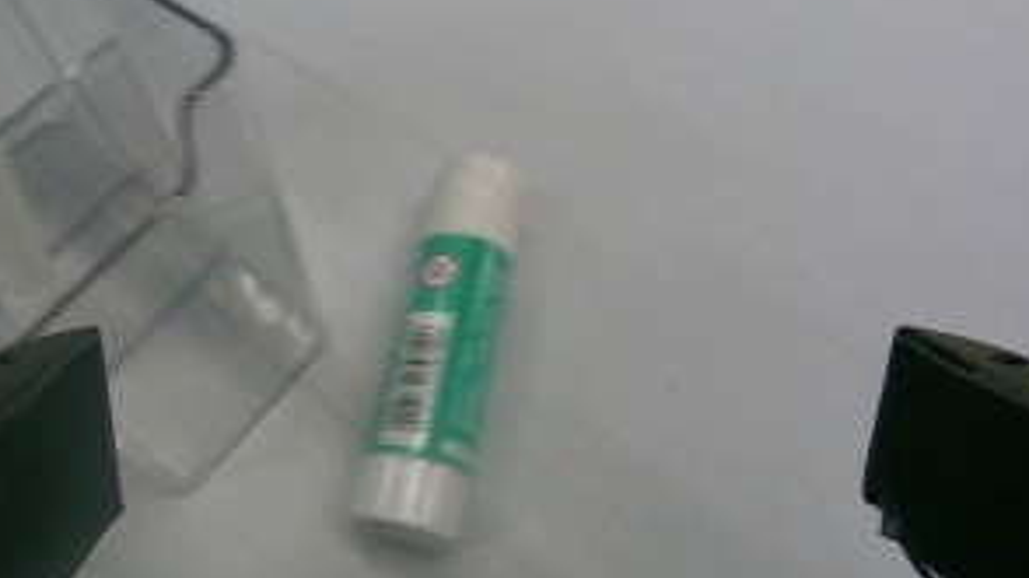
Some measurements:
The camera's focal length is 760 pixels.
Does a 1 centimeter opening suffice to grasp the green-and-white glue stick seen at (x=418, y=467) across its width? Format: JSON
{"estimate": false}

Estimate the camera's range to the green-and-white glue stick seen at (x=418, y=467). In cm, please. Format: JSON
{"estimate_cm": 16.3}

